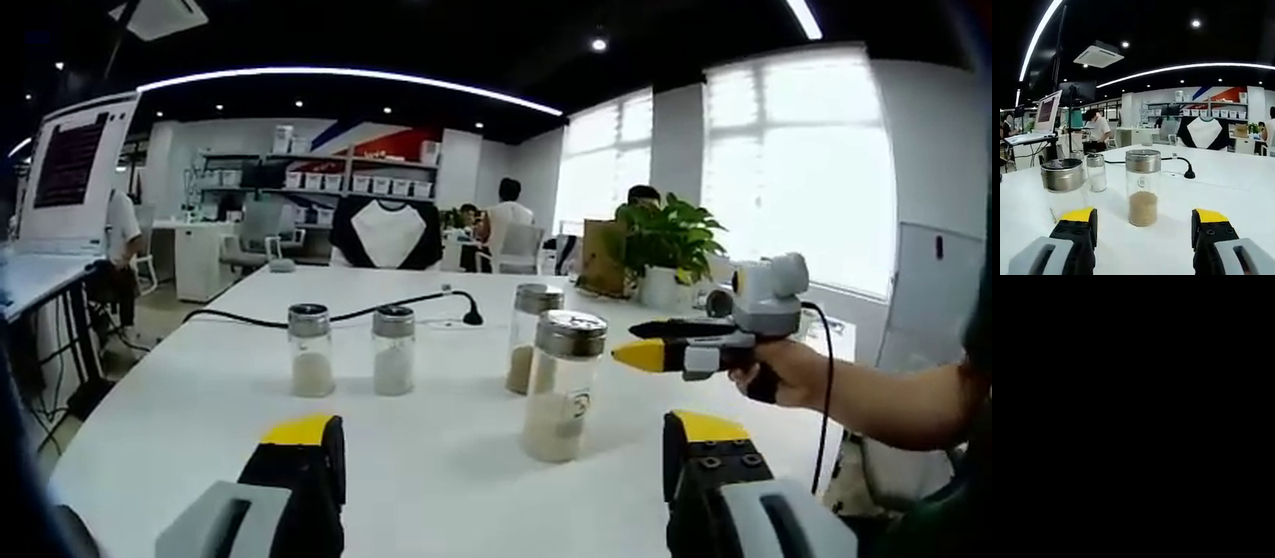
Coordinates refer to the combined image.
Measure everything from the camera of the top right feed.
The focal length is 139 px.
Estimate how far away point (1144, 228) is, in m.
0.20
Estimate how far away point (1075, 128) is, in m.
1.72
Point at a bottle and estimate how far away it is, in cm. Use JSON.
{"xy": [1144, 186], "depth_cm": 19.2}
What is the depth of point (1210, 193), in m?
0.31
